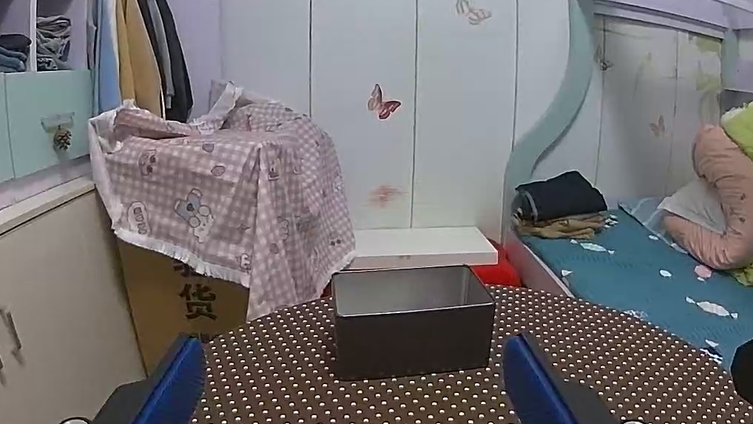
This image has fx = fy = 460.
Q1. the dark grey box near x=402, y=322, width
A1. 14.2 centimetres

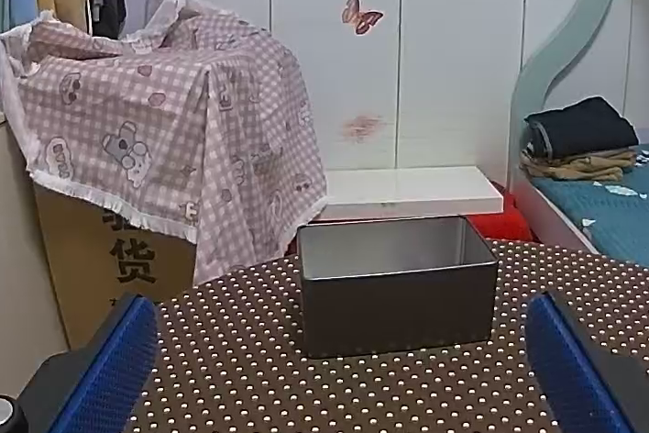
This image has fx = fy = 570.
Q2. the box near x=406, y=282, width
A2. 14.2 centimetres

